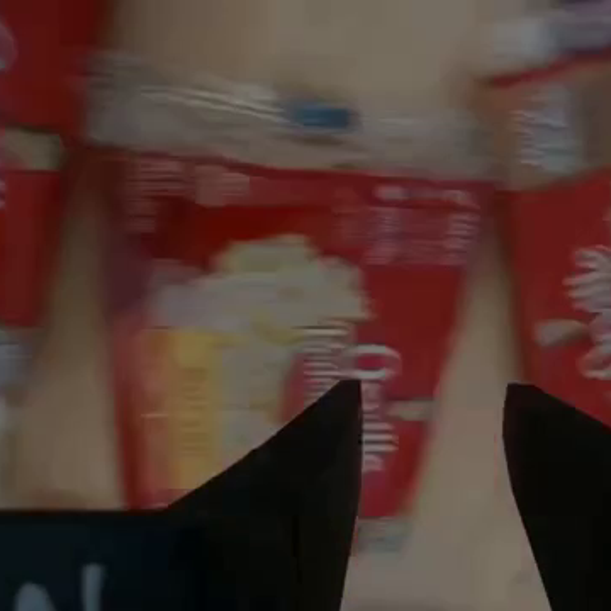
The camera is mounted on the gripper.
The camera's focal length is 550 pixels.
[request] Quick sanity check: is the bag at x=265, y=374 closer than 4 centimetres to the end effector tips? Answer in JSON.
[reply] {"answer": false}
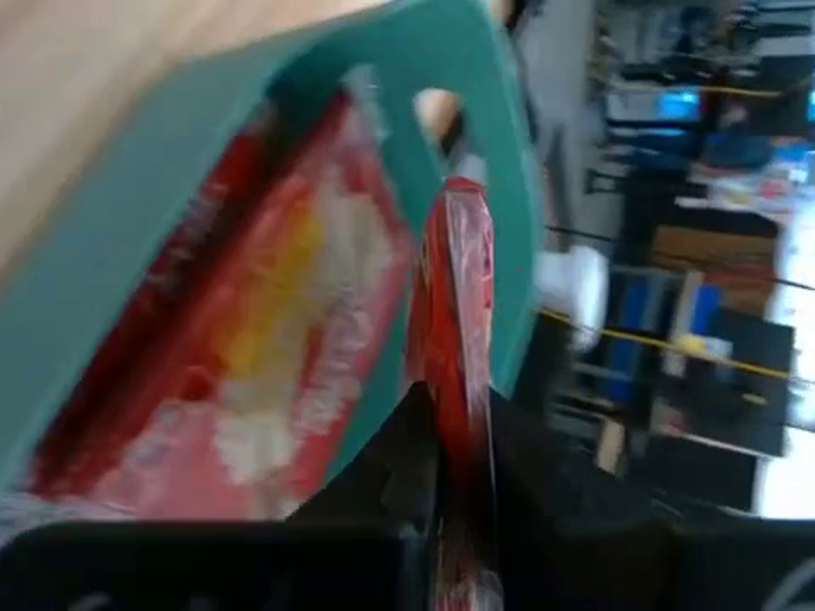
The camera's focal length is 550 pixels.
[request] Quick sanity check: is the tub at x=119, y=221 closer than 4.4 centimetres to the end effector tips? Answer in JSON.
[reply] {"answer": false}
